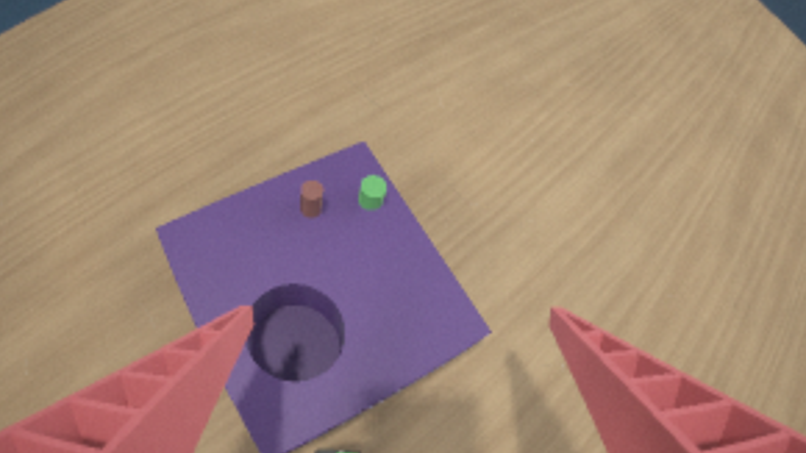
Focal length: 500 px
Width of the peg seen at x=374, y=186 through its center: 0.4 in
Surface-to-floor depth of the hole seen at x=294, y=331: 1.2 in
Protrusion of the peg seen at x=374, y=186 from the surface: 0.4 in
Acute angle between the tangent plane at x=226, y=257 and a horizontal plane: 0 deg
